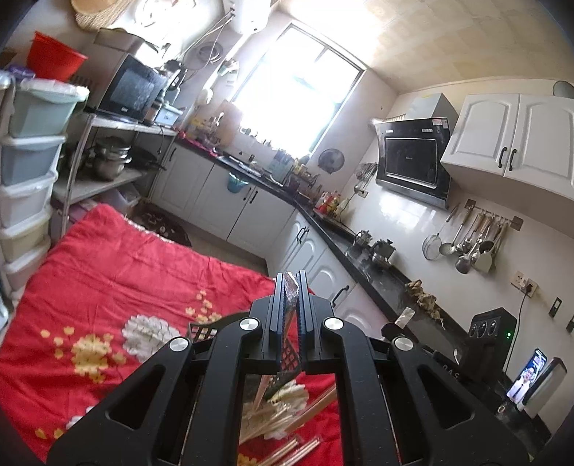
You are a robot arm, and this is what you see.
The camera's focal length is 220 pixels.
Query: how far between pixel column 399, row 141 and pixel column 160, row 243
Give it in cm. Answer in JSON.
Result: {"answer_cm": 172.7}
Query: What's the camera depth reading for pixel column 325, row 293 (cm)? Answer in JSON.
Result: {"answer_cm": 108.1}
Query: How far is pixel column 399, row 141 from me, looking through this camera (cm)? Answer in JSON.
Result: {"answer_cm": 150.7}
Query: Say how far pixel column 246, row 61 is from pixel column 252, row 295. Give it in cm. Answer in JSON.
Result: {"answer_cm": 246.0}
